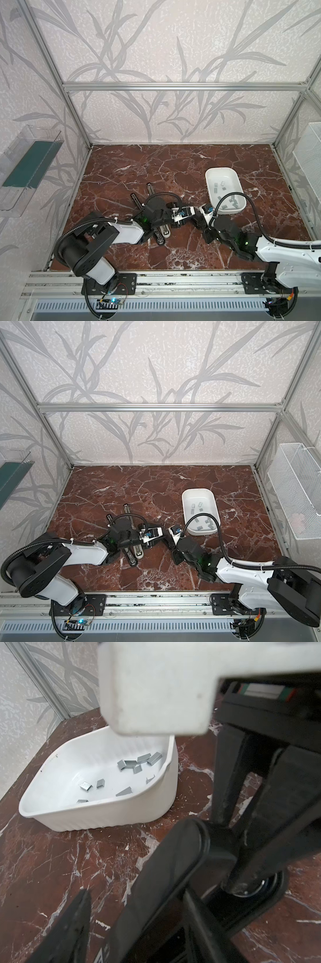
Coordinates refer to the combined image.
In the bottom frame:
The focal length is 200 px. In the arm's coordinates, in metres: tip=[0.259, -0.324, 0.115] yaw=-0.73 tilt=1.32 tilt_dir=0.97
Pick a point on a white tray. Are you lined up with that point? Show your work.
White tray: at (99, 819)
Where the gripper would land, going straight down: (146, 910)
Offset right in the picture ~ -0.084 m
Offset up in the picture ~ 0.126 m
Picture right, in the arm's axes = (cos(yaw), sin(yaw)) = (cos(-0.73), sin(-0.73)) = (0.745, -0.667)
Picture up, in the arm's axes = (-sin(yaw), cos(yaw)) = (0.667, 0.745)
Move = offset right * picture right + offset up * picture up = -0.084 * (0.745, -0.667) + 0.126 * (0.667, 0.745) = (0.021, 0.150) m
Target = tip + move = (0.259, -0.324) + (0.021, 0.150) = (0.280, -0.174) m
Distance to move = sqrt(0.021**2 + 0.150**2) = 0.151 m
Lined up (within 0.02 m)? 0.151 >= 0.02, so no
